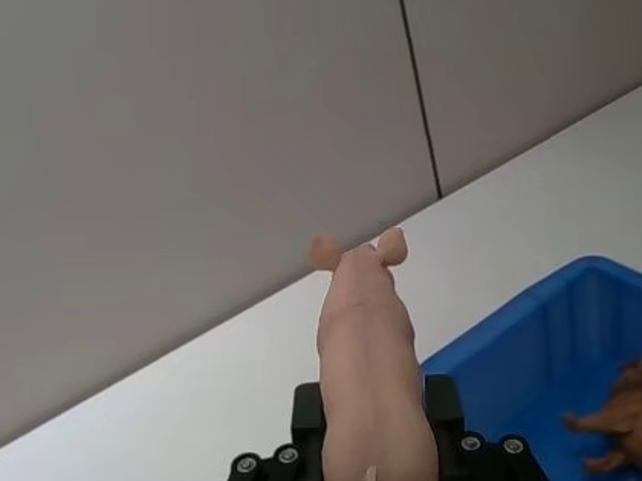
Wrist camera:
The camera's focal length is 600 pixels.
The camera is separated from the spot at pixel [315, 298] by 49.8 cm.
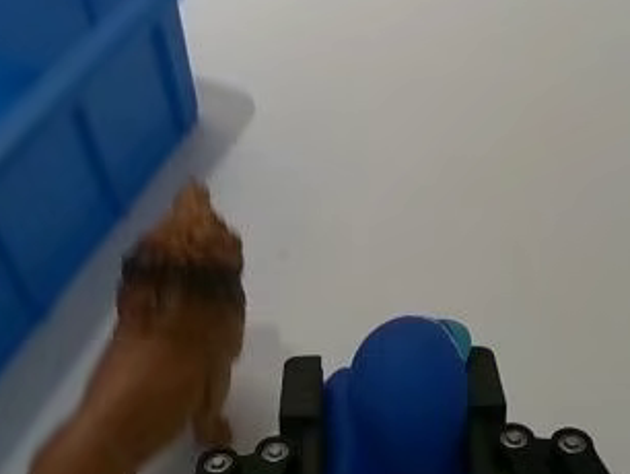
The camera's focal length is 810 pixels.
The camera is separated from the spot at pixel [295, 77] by 34.3 cm.
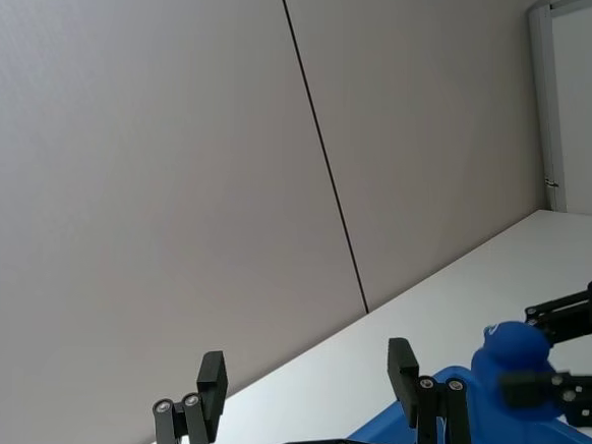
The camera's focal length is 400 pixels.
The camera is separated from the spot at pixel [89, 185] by 41.0 cm.
